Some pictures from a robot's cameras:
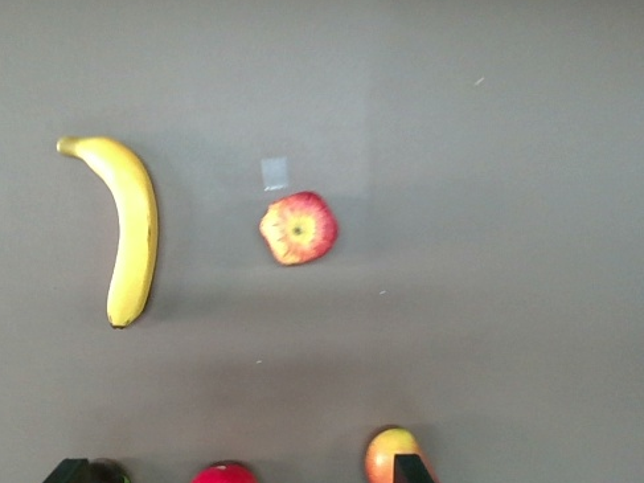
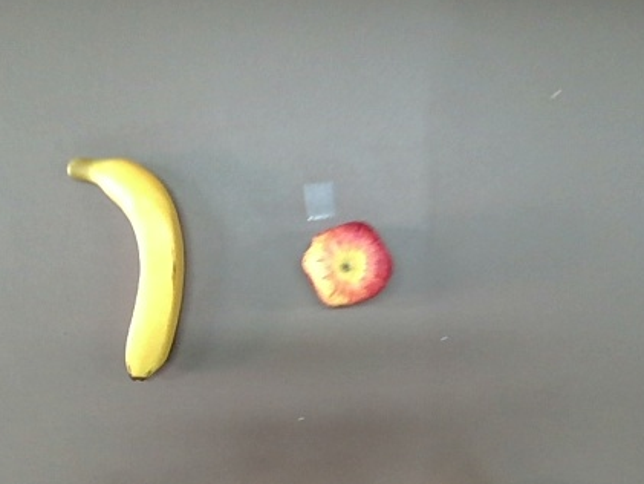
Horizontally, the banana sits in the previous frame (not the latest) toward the left.
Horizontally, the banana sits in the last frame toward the left.
